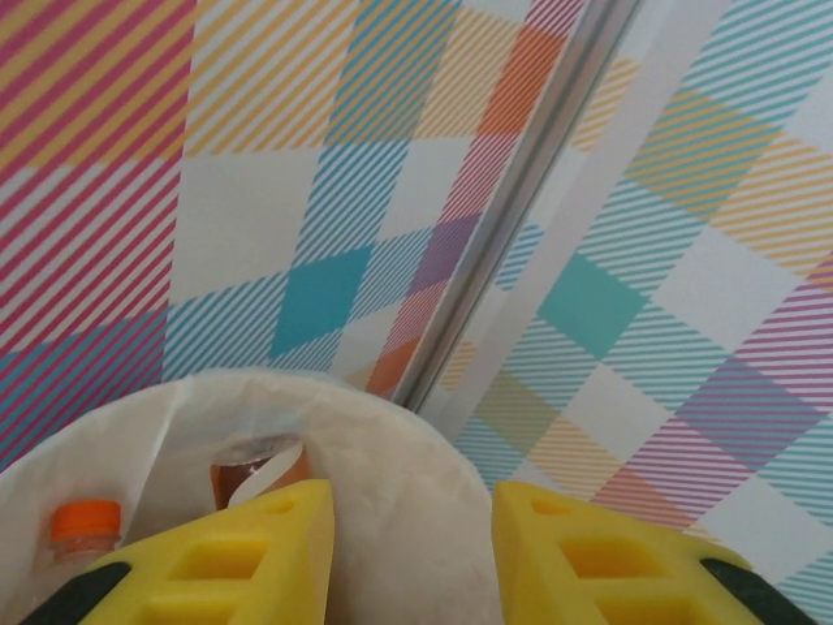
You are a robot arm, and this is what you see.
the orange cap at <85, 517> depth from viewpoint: 260 millimeters
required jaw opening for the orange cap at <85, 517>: 17 millimeters
